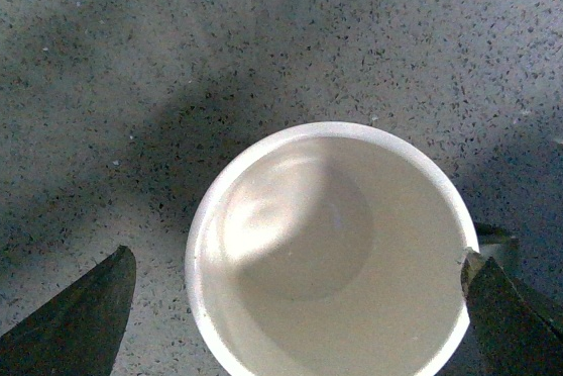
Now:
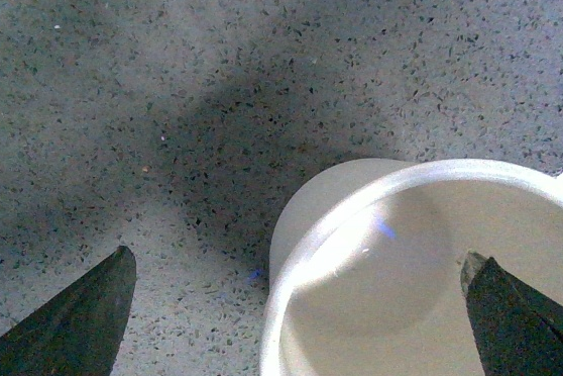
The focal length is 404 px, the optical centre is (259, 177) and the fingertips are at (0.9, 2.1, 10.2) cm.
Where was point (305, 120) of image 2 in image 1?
[247, 120]
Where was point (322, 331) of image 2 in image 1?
[268, 297]
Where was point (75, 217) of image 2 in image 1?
[57, 205]
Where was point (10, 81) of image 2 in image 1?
[6, 93]
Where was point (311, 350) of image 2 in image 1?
[260, 314]
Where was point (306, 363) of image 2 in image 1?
[255, 326]
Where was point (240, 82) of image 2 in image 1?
[194, 90]
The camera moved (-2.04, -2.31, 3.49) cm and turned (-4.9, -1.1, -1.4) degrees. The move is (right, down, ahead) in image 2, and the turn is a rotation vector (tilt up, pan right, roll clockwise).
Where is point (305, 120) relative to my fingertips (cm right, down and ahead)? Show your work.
In image 1: (247, 120)
Lens distortion: small
With the camera's turn undone = (247, 120) rotated by (4.9, 1.1, 1.4) degrees = (256, 84)
Disparity in x = 256 - 305 = -49 px
Pixels from centre = 256 - 259 = -3 px
Depth = (focal length * move right - pixels from centre * move ahead) / disparity = (404 * (-2.04) - (-3) * 3.49) / (-49) = (-824.16 - (-10.47)) / (-49) = -813.69 / (-49) = 16.6 cm
Right of the camera = (x - centre x) * depth / focal length = (305 - 259) * 16.6 / 404 = 1.9 cm
Down from the camera = (y - centre y) * depth / focal length = (120 - 177) * 16.6 / 404 = -2.3 cm
Offset = (right, down, depth) - fingertips = (1.9, -2.3, 16.6) - (0.9, 2.1, 10.2) = (1.0, -4.4, 6.4) cm
Between the fingers? no
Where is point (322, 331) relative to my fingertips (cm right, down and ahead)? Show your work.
In image 1: (268, 297)
Lens distortion: small
With the camera's turn undone = (268, 297) rotated by (4.9, 1.1, 1.4) degrees = (273, 261)
Disparity in y = 261 - 331 = -70 px
Pixels from centre = 261 - 177 = 84 px
Depth = (focal length * move down - pixels from centre * move ahead) / disparity = (404 * (-2.31) - 84 * 3.49) / (-70) = (-933.24 - 293.16) / (-70) = -1226.4 / (-70) = 17.5 cm
Right of the camera = (x - centre x) * depth / focal length = (322 - 259) * 17.5 / 404 = 2.7 cm
Down from the camera = (y - centre y) * depth / focal length = (331 - 177) * 17.5 / 404 = 6.7 cm
Offset = (right, down, depth) - fingertips = (2.7, 6.7, 17.5) - (0.9, 2.1, 10.2) = (1.8, 4.6, 7.3) cm
Between the fingers? no
